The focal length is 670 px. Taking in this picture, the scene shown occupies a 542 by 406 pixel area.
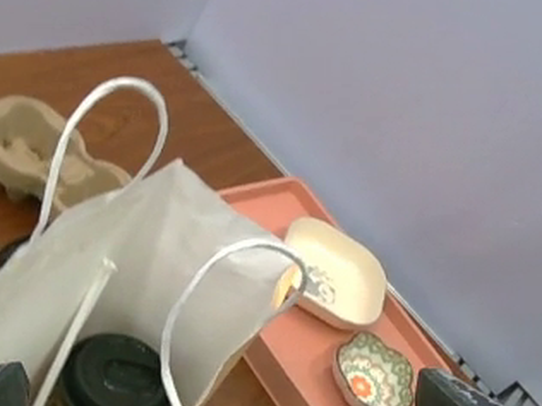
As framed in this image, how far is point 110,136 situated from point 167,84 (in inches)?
6.76

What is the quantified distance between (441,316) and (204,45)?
1.880ft

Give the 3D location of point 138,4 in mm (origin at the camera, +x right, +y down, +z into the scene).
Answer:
(-192, -285, 988)

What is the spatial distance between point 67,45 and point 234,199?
1.097 ft

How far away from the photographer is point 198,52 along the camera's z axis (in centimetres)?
113.1

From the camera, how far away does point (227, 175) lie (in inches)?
36.12

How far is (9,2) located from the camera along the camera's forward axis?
0.821 metres

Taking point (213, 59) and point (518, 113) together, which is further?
point (213, 59)

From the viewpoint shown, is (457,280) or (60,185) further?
(457,280)

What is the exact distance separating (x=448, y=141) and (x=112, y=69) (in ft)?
1.551

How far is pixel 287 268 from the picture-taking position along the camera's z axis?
0.433 meters

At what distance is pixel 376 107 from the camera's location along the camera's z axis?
95.2 cm

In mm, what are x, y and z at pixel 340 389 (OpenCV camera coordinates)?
(75, 202, 710)

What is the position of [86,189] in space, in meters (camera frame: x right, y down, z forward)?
(-0.193, -0.013, 0.701)

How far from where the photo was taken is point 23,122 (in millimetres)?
722

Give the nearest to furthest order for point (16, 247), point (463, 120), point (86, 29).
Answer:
point (16, 247) < point (463, 120) < point (86, 29)

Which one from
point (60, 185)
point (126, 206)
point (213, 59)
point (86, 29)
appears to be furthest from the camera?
point (213, 59)

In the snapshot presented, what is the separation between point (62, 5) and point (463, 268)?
2.098ft

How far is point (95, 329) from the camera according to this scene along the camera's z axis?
522 millimetres

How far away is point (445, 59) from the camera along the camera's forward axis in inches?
34.51

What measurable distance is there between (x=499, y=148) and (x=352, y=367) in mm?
344

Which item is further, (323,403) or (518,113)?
(518,113)

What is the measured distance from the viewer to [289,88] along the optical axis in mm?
1038
